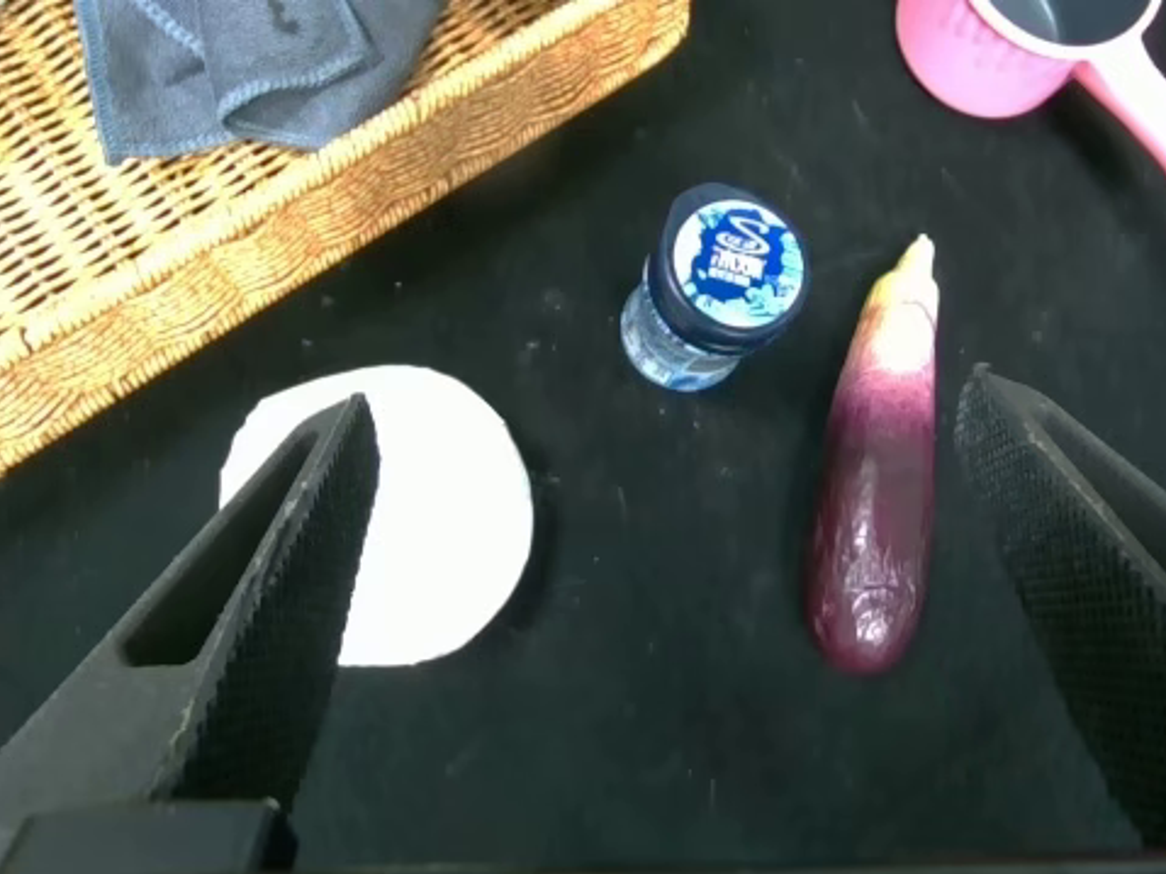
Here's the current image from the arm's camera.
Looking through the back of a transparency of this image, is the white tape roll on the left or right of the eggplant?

right

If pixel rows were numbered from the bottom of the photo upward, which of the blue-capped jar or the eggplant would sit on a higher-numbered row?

the blue-capped jar

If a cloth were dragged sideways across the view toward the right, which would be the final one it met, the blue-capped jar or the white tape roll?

the blue-capped jar

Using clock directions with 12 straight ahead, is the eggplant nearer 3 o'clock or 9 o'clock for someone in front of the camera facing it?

9 o'clock

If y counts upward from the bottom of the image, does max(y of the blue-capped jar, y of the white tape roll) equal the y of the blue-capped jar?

yes

